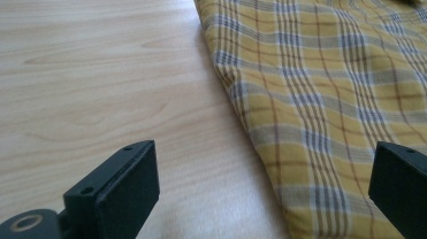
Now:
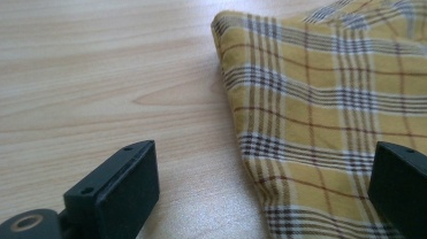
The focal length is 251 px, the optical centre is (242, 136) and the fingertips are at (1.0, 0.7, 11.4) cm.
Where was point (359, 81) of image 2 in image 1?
[290, 28]
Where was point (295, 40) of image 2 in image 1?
[248, 4]
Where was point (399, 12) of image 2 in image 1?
out of view
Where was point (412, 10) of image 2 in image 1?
out of view
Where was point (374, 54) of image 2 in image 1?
[300, 12]
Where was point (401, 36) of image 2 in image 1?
[320, 3]
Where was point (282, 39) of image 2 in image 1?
[240, 3]
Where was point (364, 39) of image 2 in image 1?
[294, 4]
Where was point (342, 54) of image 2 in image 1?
[280, 13]
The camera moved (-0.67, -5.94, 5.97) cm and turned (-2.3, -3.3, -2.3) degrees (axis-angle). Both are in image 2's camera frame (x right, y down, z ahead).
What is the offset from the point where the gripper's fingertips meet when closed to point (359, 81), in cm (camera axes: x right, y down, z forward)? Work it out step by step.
Match in image 1: (290, 28)
Lens distortion: small
With the camera's turn undone = (290, 28) rotated by (2.3, 3.3, 2.3) degrees = (311, 17)
Shift in y = 17 - 81 = -64 px
Pixels from centre = 17 - 136 = -119 px
Depth = (focal length × move down - pixels from centre × move ahead) / shift = (251 × (-5.94) - (-119) × 5.97) / (-64) = (-1490.94 - (-710.43)) / (-64) = -780.51 / (-64) = 12.2 cm
Right of the camera = (x - centre x) × depth / focal length = (359 - 242) × 12.2 / 251 = 5.7 cm
Down from the camera = (y - centre y) × depth / focal length = (81 - 136) × 12.2 / 251 = -2.7 cm
From the fingertips = (right, down, depth) - fingertips = (5.7, -2.7, 12.2) - (1.0, 0.7, 11.4) = (4.7, -3.4, 0.8) cm
Between the fingers? no
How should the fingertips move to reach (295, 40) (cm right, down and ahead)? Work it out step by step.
Match in image 1: (248, 4)
Lens distortion: small
With the camera's turn undone = (248, 4) rotated by (2.3, 3.3, 2.3) degrees = (268, -9)
Shift in y = -9 - 40 = -49 px
Pixels from centre = -9 - 136 = -145 px
Depth = (focal length × move down - pixels from centre × move ahead) / shift = (251 × (-5.94) - (-145) × 5.97) / (-49) = (-1490.94 - (-865.65)) / (-49) = -625.29 / (-49) = 12.8 cm
Right of the camera = (x - centre x) × depth / focal length = (295 - 242) × 12.8 / 251 = 2.7 cm
Down from the camera = (y - centre y) × depth / focal length = (40 - 136) × 12.8 / 251 = -4.9 cm
From the fingertips = (right, down, depth) - fingertips = (2.7, -4.9, 12.8) - (1.0, 0.7, 11.4) = (1.7, -5.6, 1.4) cm
Between the fingers? no
